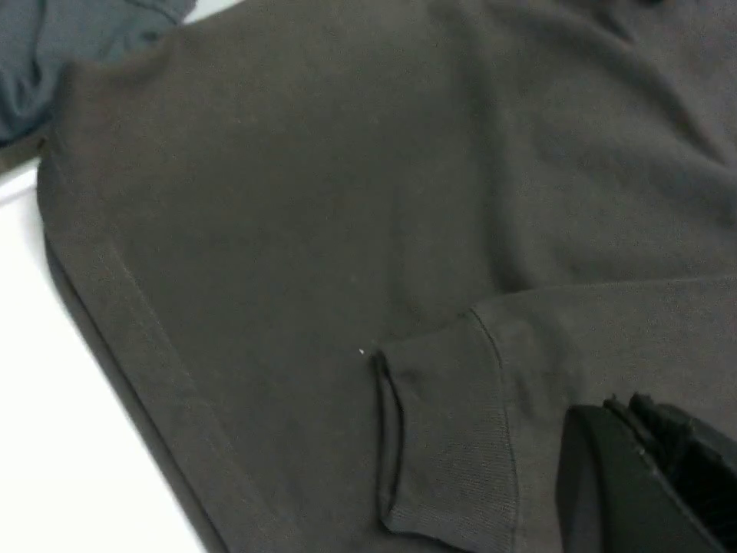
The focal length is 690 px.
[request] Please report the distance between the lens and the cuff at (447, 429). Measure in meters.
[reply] ~0.298 m
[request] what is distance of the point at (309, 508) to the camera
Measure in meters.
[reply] ~0.279 m
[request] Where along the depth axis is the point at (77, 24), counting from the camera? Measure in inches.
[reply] ~12.4 in
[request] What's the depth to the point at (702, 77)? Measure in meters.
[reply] ~0.386 m
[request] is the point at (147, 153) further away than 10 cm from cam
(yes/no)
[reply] Yes
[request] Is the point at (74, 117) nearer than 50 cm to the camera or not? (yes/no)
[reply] Yes
